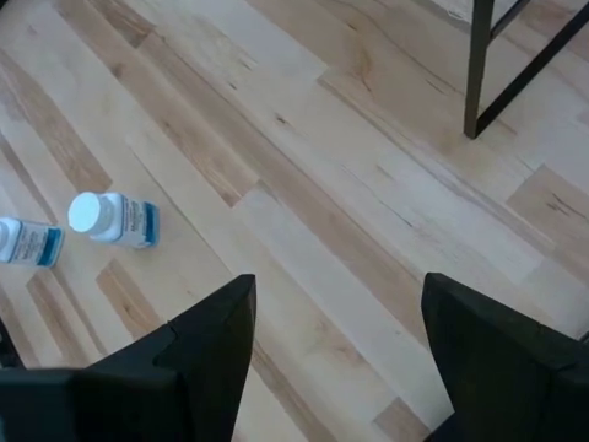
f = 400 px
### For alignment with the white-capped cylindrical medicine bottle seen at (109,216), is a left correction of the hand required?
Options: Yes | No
Yes

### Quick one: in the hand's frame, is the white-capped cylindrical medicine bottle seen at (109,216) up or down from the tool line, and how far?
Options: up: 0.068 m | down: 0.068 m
down: 0.068 m

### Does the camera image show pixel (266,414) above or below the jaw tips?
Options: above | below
below

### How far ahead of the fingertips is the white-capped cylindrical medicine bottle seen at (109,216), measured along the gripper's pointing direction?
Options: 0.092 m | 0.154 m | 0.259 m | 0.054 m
0.259 m

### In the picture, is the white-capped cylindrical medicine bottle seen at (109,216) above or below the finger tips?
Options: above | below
above

